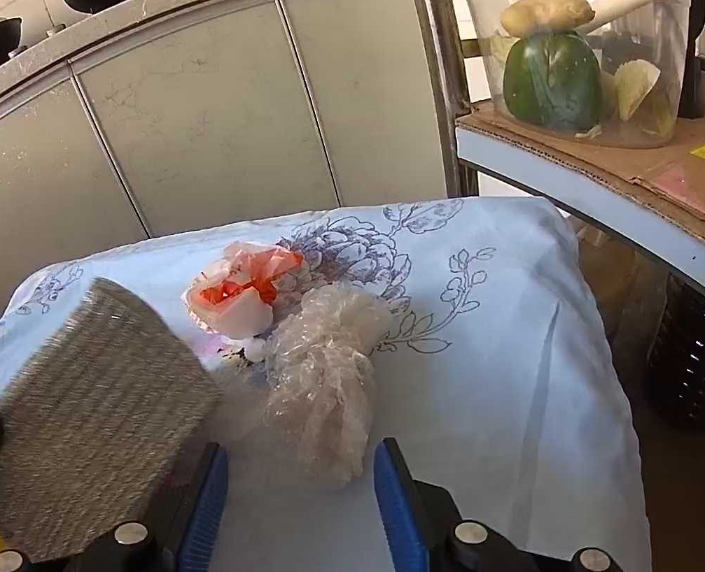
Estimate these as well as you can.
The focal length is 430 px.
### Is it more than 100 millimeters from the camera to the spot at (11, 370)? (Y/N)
Y

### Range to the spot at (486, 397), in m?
0.185 meters.

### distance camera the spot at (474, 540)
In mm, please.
Roughly 74 millimeters from the viewpoint.

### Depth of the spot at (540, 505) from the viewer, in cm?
Looks like 13.8 centimeters.

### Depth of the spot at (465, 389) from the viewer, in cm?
About 19.2 centimeters from the camera.

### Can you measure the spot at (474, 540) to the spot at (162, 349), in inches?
6.2 inches or so.

